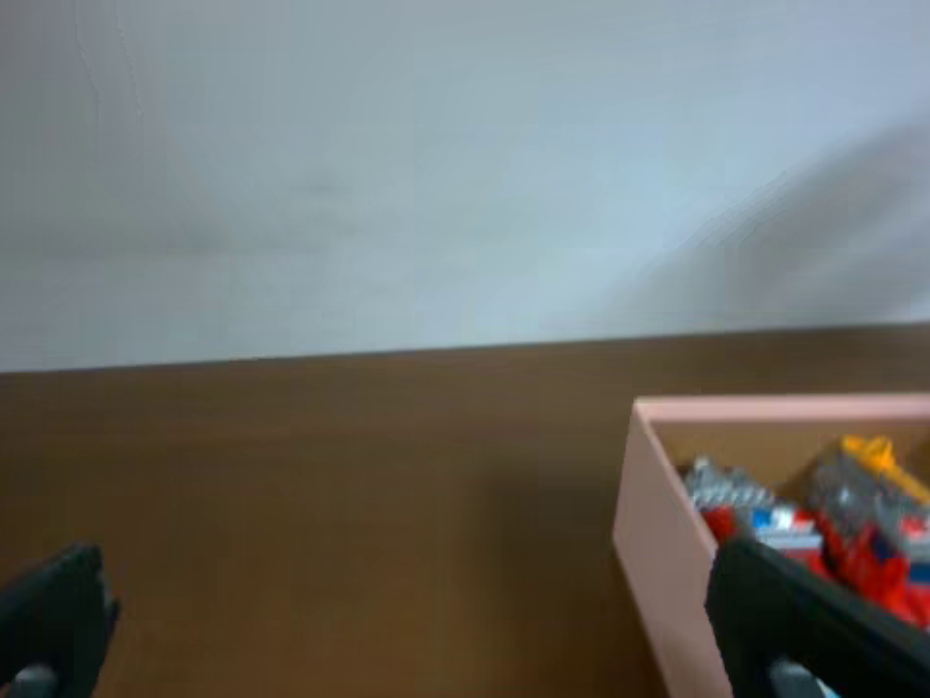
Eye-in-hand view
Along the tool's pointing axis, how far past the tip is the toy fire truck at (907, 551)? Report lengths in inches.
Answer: 6.0
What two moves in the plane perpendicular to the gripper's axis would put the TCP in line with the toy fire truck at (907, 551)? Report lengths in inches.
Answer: right: 9.2; down: 5.6
